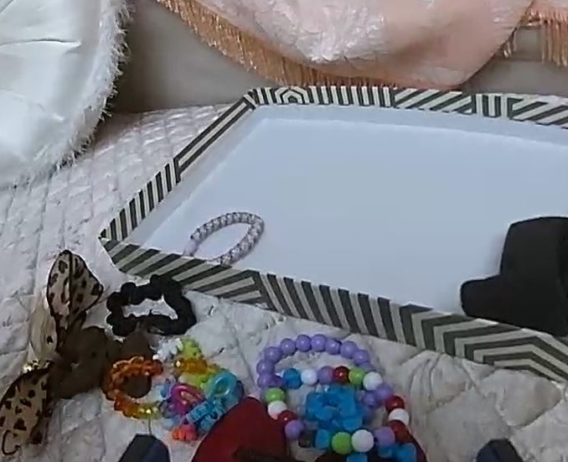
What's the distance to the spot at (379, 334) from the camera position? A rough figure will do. 27 cm
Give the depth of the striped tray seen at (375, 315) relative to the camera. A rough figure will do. 26 cm
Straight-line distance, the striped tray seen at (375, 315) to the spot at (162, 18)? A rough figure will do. 52 cm
